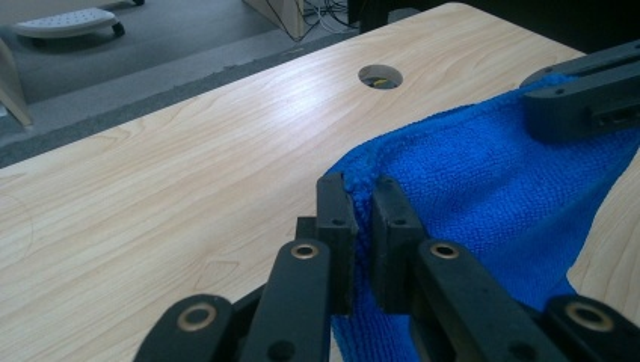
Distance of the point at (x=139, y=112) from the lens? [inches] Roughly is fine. approximately 47 in
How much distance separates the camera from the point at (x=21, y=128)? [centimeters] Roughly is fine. approximately 112 cm
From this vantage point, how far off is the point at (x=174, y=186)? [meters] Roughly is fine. approximately 0.26 m
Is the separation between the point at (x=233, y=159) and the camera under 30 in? yes
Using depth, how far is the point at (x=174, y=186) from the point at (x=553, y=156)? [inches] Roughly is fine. approximately 10 in
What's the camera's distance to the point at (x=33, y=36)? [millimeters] approximately 1382 mm
